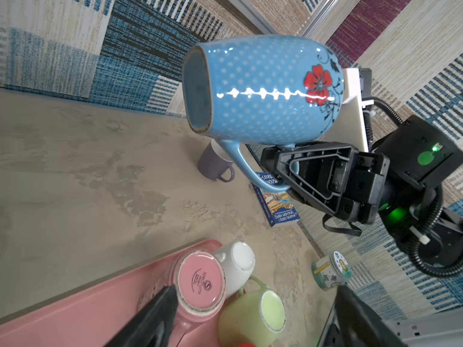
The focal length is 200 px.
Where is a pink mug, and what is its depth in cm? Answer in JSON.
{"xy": [195, 273], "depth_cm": 27.2}
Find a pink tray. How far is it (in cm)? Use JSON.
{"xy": [81, 320], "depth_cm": 25.7}
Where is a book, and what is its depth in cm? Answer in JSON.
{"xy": [280, 212], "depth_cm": 67.6}
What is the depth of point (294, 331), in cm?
45.3
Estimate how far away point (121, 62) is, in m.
0.491
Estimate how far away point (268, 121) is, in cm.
13.1
